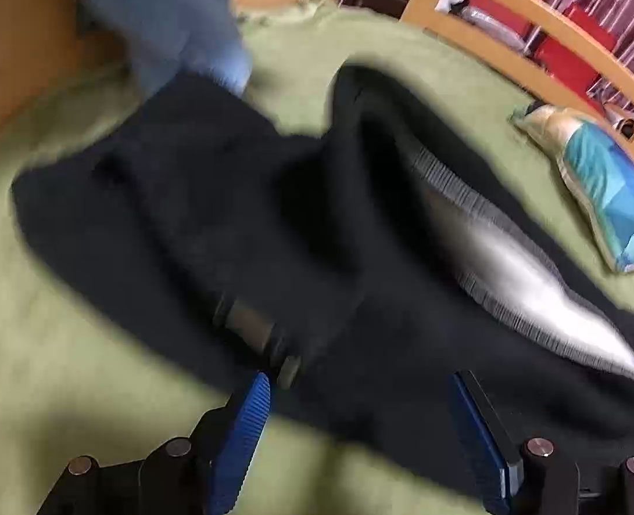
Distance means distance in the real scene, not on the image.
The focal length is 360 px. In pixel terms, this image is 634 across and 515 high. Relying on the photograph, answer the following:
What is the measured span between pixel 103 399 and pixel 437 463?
0.175 meters

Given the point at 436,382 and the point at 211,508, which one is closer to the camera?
the point at 211,508

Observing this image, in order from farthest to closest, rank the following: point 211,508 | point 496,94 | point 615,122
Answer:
point 615,122 > point 496,94 > point 211,508

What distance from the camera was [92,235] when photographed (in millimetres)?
174

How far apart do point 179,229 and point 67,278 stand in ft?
0.235

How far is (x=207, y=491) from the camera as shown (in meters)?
0.063

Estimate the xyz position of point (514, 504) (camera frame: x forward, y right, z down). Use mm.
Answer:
(56, 42, 54)

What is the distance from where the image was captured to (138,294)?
16.8cm

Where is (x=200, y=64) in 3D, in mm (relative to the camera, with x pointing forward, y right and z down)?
(289, -113, -181)

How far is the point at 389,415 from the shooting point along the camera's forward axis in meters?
0.169

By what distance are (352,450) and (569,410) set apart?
0.153 meters

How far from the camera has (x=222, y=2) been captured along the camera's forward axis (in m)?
0.293

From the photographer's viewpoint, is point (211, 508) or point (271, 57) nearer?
point (211, 508)

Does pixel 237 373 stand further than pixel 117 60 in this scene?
No

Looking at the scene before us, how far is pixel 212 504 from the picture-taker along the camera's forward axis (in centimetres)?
6.2

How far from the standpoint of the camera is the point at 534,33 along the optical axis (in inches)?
54.21

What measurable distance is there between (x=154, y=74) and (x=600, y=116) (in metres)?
0.931

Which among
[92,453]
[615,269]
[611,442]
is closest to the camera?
[92,453]

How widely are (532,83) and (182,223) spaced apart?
853 mm

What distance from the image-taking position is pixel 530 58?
1.261m

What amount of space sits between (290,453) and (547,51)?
2.113 m

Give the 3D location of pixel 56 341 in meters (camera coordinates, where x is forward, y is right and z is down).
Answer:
(0.150, -0.141, 0.040)

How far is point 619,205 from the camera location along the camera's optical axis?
0.359 meters
